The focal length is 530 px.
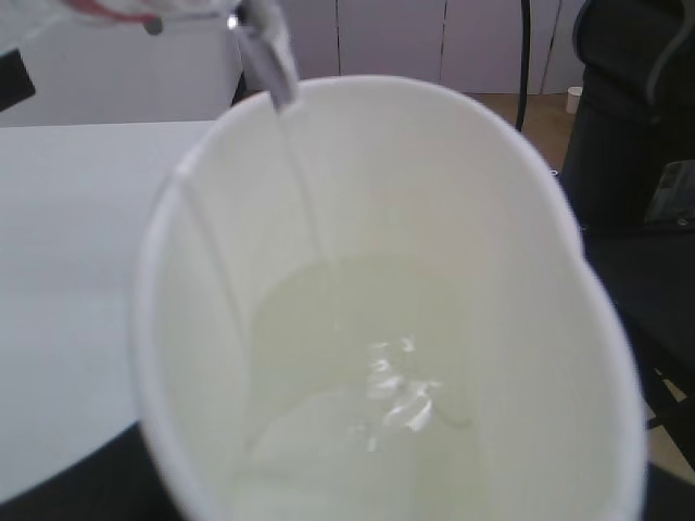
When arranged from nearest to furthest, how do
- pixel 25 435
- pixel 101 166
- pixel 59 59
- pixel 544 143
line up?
1. pixel 25 435
2. pixel 101 166
3. pixel 59 59
4. pixel 544 143

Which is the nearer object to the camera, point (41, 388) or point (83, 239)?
point (41, 388)

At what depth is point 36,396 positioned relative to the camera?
0.33 meters

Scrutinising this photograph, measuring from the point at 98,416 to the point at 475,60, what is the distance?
2257 millimetres

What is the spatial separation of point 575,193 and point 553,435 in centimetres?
38.0

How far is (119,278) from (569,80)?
255.7cm

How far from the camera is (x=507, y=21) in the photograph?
2.17 metres

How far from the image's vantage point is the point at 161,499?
0.216 feet

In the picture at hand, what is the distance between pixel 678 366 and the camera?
1.087 feet

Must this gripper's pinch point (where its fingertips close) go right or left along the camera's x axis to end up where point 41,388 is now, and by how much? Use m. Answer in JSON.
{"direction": "left", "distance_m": 0.191}

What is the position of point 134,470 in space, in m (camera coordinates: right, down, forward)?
(-0.029, 0.031, 0.072)

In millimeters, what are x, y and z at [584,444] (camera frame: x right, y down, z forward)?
(34, 29, 77)

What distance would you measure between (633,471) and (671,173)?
374 millimetres

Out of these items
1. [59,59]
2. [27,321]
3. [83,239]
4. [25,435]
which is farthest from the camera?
[59,59]

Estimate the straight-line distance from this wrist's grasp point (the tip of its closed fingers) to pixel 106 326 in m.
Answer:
0.30

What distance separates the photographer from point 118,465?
7.4 cm

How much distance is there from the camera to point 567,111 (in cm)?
242.9

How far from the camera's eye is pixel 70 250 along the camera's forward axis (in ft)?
1.40

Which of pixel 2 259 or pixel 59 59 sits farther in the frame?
pixel 59 59

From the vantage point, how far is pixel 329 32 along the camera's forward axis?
2.20m

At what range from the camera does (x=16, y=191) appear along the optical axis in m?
0.49

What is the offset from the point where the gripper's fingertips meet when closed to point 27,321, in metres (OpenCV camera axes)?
(-0.225, 0.020, 0.254)

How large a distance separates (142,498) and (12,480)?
0.950 feet

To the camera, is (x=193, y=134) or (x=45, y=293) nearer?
(x=45, y=293)

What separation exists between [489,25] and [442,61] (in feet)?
0.74

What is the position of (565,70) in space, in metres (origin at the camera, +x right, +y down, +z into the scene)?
(1.002, -0.796, 2.480)

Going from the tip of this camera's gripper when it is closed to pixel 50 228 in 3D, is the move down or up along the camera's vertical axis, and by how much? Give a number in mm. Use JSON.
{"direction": "up", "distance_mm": 47}
